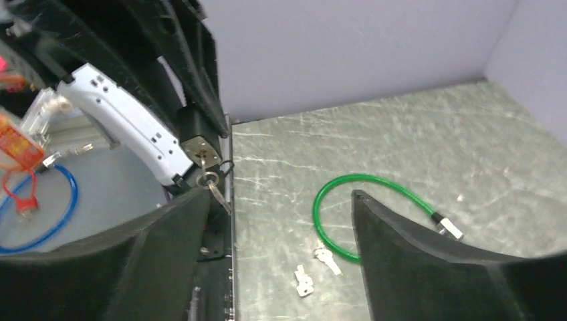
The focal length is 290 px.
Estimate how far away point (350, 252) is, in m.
0.503
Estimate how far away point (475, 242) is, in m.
0.494
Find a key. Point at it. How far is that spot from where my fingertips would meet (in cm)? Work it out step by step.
Where the fingertips would meet: pixel (277, 195), depth ≈ 14.9 cm
Key: pixel (323, 254), depth ≈ 50.5 cm
Ahead = object depth - fingertip depth = 50.5 - 14.9 = 35.6 cm
Right of the fingertips ≈ 6.7 cm
Down from the fingertips ≈ 14.7 cm
Straight-line distance = √(ahead² + right² + down²) = √(35.6² + 6.7² + 14.7²) = 39.1 cm
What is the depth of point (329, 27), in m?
0.638
